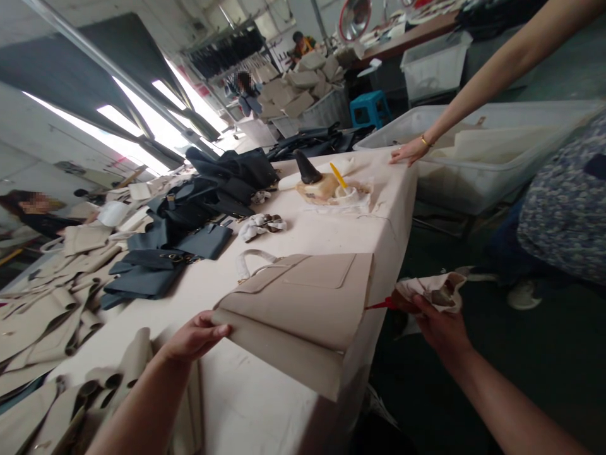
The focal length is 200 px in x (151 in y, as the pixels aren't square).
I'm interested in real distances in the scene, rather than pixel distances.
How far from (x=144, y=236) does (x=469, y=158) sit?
146.3 cm

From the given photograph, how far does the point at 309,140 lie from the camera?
1.29m

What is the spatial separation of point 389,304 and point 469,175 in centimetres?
73.3

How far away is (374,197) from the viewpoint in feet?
2.11

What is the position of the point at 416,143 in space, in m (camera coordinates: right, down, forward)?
(0.347, -0.342, 0.613)

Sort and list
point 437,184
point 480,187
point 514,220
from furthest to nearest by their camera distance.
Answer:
1. point 437,184
2. point 480,187
3. point 514,220

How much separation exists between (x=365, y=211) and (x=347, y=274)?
34.5 centimetres

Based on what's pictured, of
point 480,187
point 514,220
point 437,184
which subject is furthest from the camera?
point 437,184

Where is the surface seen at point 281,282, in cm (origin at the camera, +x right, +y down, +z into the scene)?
(-3.6, 12.4, 34.1)

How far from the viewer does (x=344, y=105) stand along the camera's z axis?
289.2cm

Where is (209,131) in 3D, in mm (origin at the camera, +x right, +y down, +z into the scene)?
(-3082, -4201, 6791)

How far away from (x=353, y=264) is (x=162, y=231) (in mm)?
923

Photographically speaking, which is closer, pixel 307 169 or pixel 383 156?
pixel 307 169

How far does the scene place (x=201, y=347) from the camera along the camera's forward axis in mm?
291

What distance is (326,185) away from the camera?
2.179ft

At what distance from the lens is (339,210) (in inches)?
26.48

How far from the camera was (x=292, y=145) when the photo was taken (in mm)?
1316

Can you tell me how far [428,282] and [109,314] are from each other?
3.680ft

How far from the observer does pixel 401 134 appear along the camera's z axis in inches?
45.79

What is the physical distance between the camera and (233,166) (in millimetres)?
885

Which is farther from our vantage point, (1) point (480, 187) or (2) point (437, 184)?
(2) point (437, 184)

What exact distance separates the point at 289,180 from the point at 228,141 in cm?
665.8
